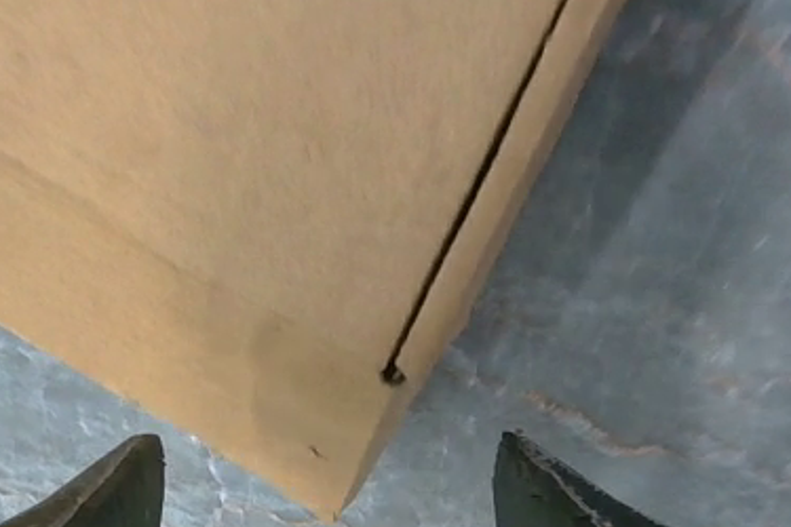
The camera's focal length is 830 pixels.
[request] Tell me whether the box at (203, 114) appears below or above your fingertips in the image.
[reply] above
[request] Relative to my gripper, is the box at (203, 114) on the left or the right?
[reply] left
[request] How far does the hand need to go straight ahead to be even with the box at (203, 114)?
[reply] 4.6 centimeters
